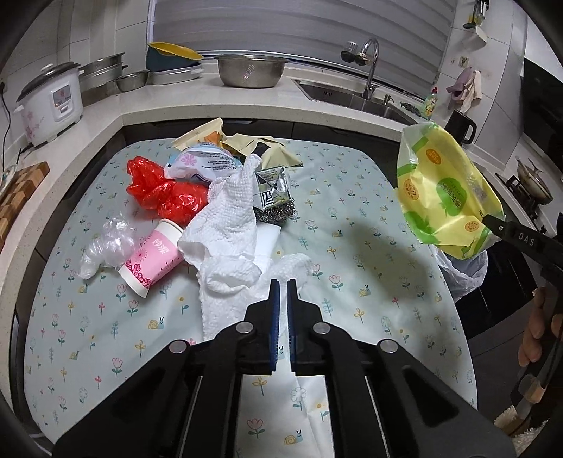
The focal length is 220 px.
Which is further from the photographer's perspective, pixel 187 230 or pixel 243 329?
pixel 187 230

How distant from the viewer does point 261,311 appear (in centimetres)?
9.2

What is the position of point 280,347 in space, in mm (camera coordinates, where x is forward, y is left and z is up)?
(204, 2, -126)

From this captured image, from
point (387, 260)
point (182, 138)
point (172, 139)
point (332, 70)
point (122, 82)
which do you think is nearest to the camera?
point (387, 260)

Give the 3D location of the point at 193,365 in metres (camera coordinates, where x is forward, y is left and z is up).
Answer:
(0.061, 0.031, -0.049)

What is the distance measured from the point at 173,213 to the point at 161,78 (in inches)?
30.95

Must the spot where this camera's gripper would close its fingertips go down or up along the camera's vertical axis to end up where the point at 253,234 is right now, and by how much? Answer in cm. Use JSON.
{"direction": "up", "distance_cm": 2.8}

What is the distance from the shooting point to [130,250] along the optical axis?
224 millimetres

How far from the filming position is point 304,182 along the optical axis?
1.310 ft

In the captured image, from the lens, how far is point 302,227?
323mm

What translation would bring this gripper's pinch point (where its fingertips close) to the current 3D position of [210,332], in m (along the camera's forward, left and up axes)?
(0.041, 0.064, -0.058)

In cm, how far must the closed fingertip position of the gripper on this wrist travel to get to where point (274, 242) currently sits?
13.0

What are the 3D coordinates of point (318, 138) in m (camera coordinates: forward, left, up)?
(0.597, -0.106, 0.265)

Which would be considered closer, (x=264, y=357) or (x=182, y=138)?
(x=264, y=357)

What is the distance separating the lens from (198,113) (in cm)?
48.5

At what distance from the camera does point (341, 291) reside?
0.845 ft

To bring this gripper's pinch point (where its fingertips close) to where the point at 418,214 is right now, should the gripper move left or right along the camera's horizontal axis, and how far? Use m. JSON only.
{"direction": "right", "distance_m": 0.145}

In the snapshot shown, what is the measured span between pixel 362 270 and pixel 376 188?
8.77 inches

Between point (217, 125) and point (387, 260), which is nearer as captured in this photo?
point (387, 260)

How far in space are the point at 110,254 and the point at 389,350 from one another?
0.930 ft

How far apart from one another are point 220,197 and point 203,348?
198 millimetres

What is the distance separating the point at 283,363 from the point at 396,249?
9.70 inches

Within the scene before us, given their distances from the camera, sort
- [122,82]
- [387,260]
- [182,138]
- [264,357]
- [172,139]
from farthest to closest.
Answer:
[122,82] → [172,139] → [182,138] → [387,260] → [264,357]

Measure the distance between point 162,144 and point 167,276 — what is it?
0.379 meters

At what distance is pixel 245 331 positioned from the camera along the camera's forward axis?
0.245ft

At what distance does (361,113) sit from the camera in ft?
1.999

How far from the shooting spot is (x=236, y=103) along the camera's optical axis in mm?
497
